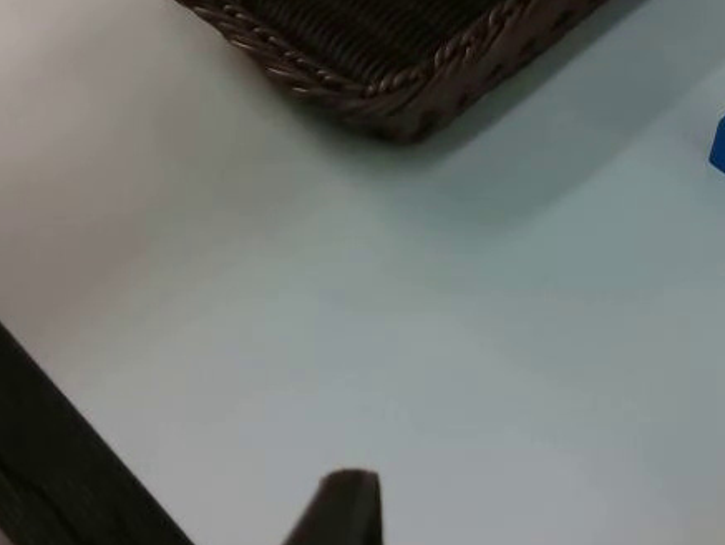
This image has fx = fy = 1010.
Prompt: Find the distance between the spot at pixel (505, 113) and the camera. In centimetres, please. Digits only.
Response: 49.4

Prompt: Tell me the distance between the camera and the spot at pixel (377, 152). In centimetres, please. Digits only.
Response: 48.6

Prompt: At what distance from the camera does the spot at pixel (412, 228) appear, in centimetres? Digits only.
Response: 45.5

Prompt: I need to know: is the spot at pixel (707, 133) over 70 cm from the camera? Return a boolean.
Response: false

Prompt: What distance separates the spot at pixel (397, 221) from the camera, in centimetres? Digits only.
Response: 45.8

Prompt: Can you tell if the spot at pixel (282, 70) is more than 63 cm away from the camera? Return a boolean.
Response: false

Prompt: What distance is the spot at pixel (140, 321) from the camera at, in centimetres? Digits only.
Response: 43.6

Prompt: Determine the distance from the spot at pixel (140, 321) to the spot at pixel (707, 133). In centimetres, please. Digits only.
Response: 27.5

